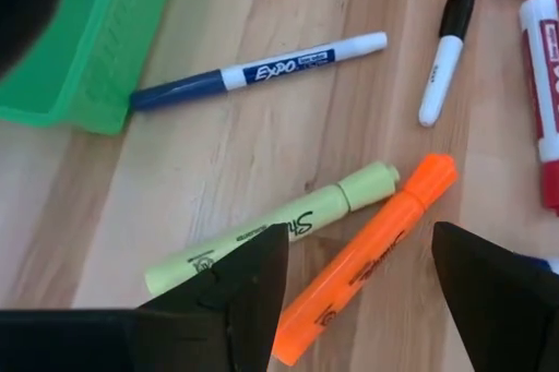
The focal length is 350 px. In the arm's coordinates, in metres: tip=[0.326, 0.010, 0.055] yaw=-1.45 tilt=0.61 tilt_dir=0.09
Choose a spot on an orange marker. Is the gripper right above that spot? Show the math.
Orange marker: at (373, 250)
Spot straight below the gripper: (353, 250)
Error right in the picture ~ 0.009 m
Error up in the picture ~ 0.000 m
Picture right, in the arm's axes = (cos(yaw), sin(yaw)) = (cos(-1.45), sin(-1.45)) = (0.121, -0.993)
Picture up, in the arm's axes = (-sin(yaw), cos(yaw)) = (0.993, 0.121)
Move = error right * picture right + error up * picture up = 0.009 * (0.121, -0.993) + 0.000 * (0.993, 0.121) = (0.001, -0.009) m
Target = tip + move = (0.326, 0.010) + (0.001, -0.009) = (0.327, 0.001) m
Distance to move = sqrt(0.001**2 + (-0.009)**2) = 0.009 m
Lined up (within 0.02 m)? 0.009 < 0.02, so yes
